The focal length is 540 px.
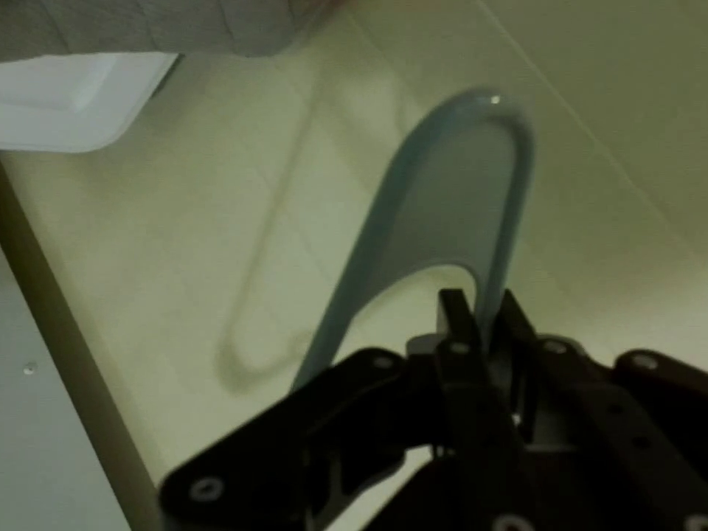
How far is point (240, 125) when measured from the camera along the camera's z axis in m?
0.553

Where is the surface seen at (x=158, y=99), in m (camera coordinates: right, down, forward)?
(-0.219, -0.185, 0.616)

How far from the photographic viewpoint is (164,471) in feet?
2.239

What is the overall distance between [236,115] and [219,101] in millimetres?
28

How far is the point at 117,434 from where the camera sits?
0.732 m

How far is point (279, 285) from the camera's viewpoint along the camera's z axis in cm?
54.5

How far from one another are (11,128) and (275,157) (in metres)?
0.215

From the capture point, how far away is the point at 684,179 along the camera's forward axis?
34.1 centimetres

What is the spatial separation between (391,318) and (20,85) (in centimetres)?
33.5

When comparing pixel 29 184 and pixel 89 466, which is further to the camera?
pixel 29 184

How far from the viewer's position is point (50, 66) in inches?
15.76

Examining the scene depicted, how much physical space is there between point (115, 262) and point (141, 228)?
0.237 ft

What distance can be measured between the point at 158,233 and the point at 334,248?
24.9 centimetres

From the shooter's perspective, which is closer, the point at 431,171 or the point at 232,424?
the point at 431,171

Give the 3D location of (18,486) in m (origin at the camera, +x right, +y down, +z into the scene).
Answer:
(-0.384, 0.253, 0.633)

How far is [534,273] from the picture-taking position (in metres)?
0.403

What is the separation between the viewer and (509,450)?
85mm

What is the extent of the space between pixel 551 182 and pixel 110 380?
61.3 centimetres

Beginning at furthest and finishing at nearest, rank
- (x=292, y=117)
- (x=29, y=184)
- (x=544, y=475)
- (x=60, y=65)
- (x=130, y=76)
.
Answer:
(x=29, y=184) > (x=292, y=117) > (x=130, y=76) > (x=60, y=65) > (x=544, y=475)

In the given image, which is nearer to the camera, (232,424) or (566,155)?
(566,155)

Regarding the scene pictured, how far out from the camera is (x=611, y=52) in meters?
0.356

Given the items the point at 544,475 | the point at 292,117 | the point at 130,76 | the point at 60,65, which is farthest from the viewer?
the point at 292,117

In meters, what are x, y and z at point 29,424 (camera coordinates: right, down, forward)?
(-0.390, 0.192, 0.665)
